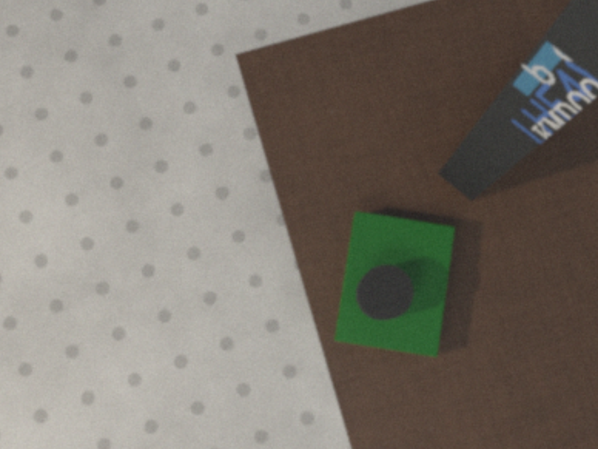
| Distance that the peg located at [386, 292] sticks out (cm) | 2 |
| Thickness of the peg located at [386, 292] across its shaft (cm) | 2 |
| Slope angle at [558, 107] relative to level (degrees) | 90 |
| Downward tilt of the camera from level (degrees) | 80 |
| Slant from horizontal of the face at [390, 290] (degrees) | 0 |
